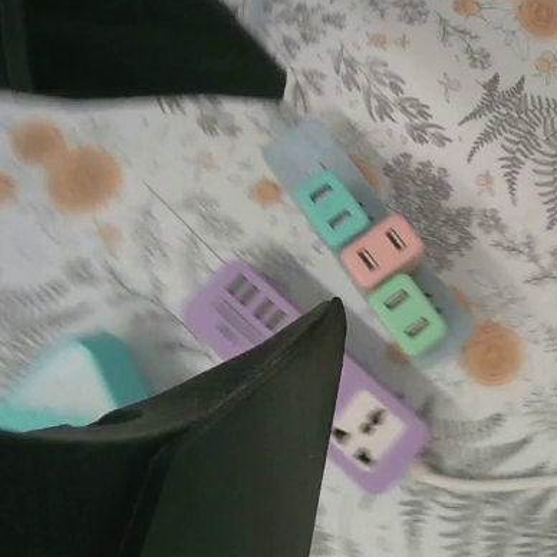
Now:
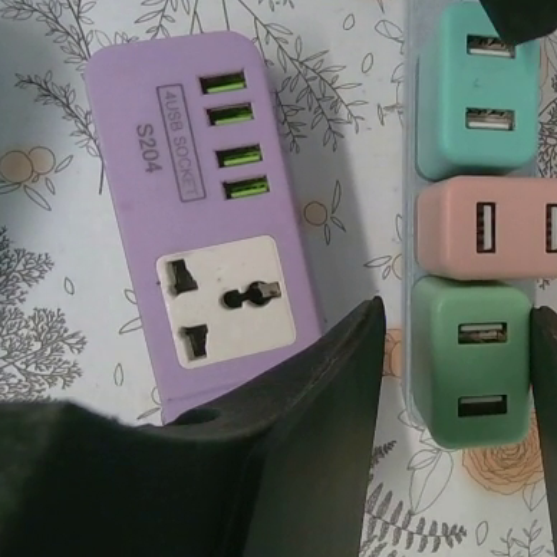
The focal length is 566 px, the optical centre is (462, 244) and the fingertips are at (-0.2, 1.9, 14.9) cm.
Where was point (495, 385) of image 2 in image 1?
[416, 315]
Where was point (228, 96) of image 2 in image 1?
[243, 288]
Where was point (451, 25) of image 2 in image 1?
[300, 193]
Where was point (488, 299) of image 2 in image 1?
[390, 285]
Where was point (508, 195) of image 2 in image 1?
[368, 241]
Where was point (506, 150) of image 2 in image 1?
[355, 225]
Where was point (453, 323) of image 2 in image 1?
[381, 304]
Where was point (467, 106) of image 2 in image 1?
[327, 221]
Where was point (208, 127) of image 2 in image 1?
[243, 306]
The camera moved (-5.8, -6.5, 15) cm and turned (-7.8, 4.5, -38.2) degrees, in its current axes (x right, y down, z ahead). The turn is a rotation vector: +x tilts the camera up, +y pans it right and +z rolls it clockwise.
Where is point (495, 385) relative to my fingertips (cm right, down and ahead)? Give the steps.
In image 1: (416, 315)
Lens distortion: small
Corrected for the turn = (416, 315) rotated by (7.8, -4.5, 38.2) degrees = (365, 185)
Disparity in y = 185 - 385 = -200 px
Pixels from centre = 185 - 244 = -59 px
Depth = (focal length * move down - pixels from centre * move ahead) / disparity = (566 * (-6.5) - (-59) * 15) / (-200) = (-3679 - (-885)) / (-200) = -2794 / (-200) = 14.0 cm
Right of the camera = (x - centre x) * depth / focal length = (495 - 462) * 14.0 / 566 = 0.8 cm
Down from the camera = (y - centre y) * depth / focal length = (385 - 244) * 14.0 / 566 = 3.5 cm
From the fingertips = (right, down, depth) - fingertips = (0.8, 3.5, 14.0) - (-0.2, 1.9, 14.9) = (1.0, 1.6, -0.9) cm
If I closed now, would that point be between the fingertips? yes
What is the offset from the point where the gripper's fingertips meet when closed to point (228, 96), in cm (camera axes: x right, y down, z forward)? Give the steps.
In image 1: (243, 288)
Lens distortion: small
Corrected for the turn = (243, 288) rotated by (7.8, -4.5, 38.2) degrees = (236, 50)
Disparity in y = 50 - 96 = -46 px
Pixels from centre = 50 - 244 = -194 px
Depth = (focal length * move down - pixels from centre * move ahead) / disparity = (566 * (-6.5) - (-194) * 15) / (-46) = (-3679 - (-2910)) / (-46) = -769 / (-46) = 16.7 cm
Right of the camera = (x - centre x) * depth / focal length = (228 - 462) * 16.7 / 566 = -6.9 cm
Down from the camera = (y - centre y) * depth / focal length = (96 - 244) * 16.7 / 566 = -4.4 cm
From the fingertips = (right, down, depth) - fingertips = (-6.9, -4.4, 16.7) - (-0.2, 1.9, 14.9) = (-6.7, -6.3, 1.8) cm
If I closed now, would that point be between the fingertips? no
